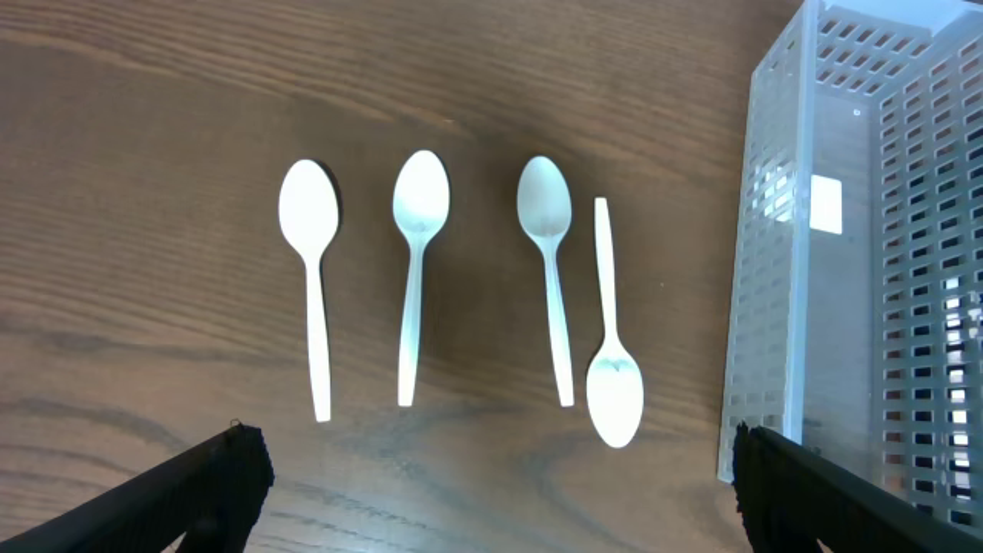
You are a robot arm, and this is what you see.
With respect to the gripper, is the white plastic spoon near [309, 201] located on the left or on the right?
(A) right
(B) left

(B) left

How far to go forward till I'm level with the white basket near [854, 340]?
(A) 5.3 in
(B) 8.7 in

(B) 8.7 in

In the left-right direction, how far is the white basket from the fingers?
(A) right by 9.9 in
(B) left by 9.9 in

(A) right by 9.9 in

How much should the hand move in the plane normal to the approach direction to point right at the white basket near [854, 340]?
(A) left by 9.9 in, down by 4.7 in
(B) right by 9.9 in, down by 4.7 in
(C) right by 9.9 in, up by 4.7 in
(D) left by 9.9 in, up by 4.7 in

(B) right by 9.9 in, down by 4.7 in

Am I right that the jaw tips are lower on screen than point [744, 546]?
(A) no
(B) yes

(A) no

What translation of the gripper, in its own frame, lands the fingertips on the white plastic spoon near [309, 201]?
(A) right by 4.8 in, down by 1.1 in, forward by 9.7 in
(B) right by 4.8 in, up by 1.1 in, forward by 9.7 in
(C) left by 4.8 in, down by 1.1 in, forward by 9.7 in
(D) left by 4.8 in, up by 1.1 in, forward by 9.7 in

(C) left by 4.8 in, down by 1.1 in, forward by 9.7 in

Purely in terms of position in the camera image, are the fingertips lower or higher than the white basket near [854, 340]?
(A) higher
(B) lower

(B) lower

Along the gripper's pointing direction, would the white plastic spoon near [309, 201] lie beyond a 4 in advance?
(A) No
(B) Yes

(B) Yes

